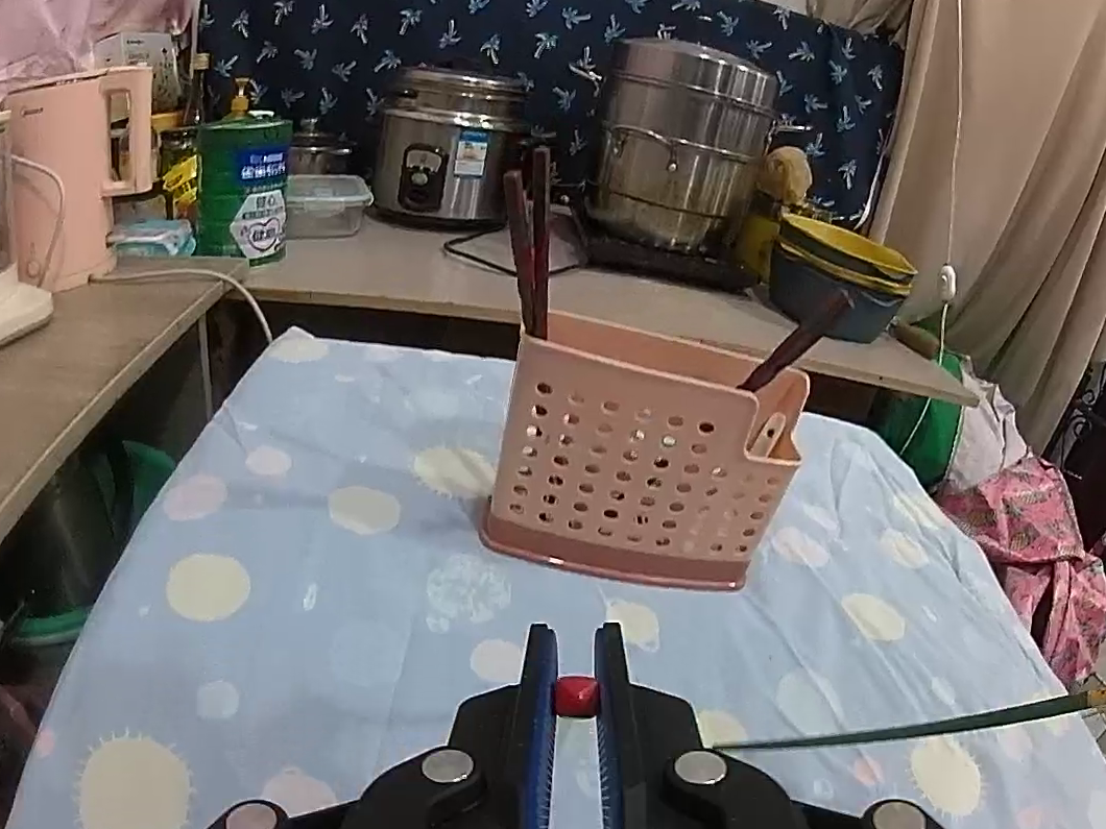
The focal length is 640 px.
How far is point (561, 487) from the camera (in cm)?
38.6
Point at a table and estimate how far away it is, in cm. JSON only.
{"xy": [321, 590], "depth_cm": 34.8}
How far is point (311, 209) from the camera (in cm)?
80.5
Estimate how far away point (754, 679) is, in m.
0.363
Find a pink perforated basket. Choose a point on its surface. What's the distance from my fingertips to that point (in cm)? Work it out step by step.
Where the fingertips would meet: pixel (573, 641), depth ≈ 13.1 cm
Pink perforated basket: pixel (640, 476), depth ≈ 37.8 cm
Ahead = object depth - fingertip depth = 37.8 - 13.1 = 24.7 cm
Right of the fingertips ≈ 3.9 cm
Down from the fingertips ≈ -3.4 cm
Total distance = √(ahead² + right² + down²) = √(24.7² + 3.9² + (-3.4)²) = 25.2 cm
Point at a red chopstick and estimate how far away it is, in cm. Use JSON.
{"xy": [574, 695], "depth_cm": 11.9}
